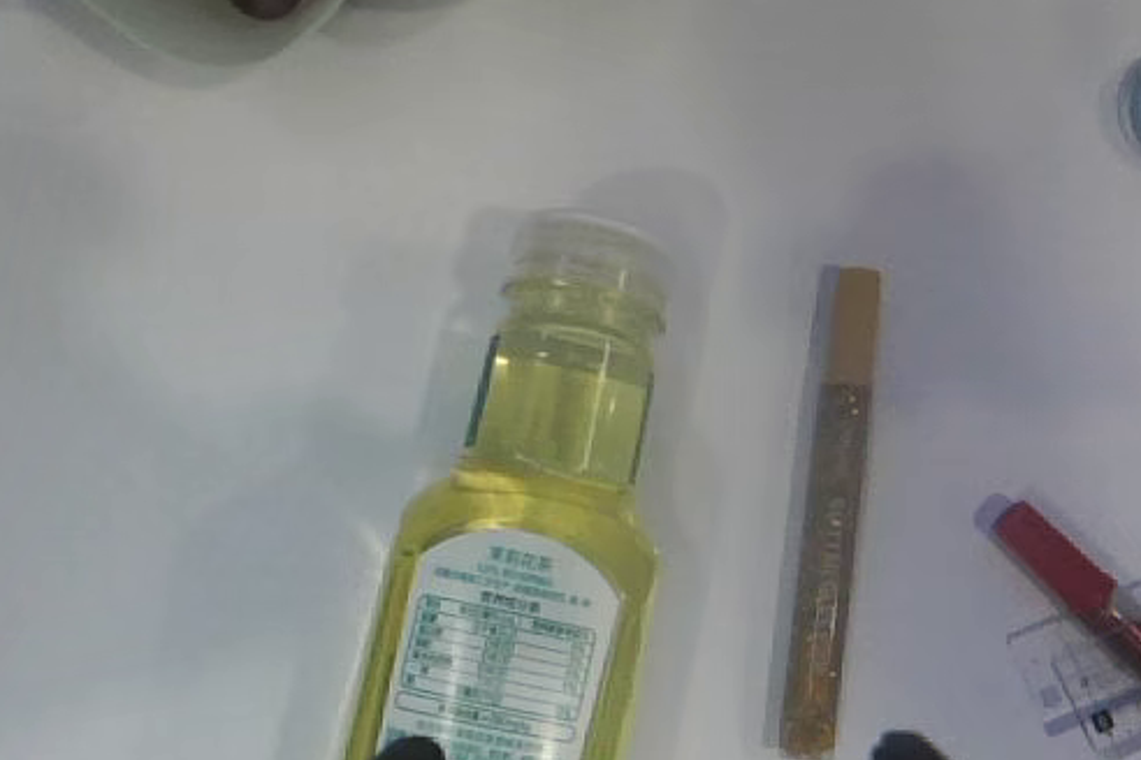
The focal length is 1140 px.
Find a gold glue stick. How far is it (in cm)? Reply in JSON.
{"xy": [831, 541], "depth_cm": 29.7}
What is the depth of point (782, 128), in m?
0.32
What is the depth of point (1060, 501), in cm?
31.3
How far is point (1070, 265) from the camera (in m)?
0.32
